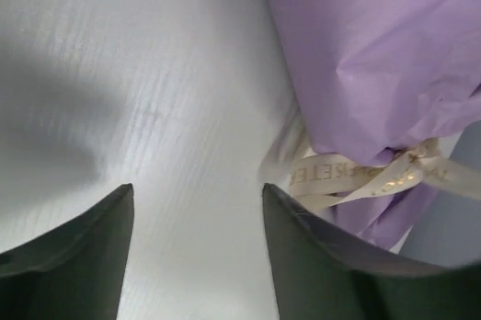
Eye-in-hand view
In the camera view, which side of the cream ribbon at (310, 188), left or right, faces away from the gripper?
Right
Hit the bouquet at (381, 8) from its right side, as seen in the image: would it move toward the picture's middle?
Yes
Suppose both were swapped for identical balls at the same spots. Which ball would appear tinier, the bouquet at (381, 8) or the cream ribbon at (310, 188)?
The cream ribbon
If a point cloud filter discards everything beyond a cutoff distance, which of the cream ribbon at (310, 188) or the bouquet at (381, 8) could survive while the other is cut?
The bouquet
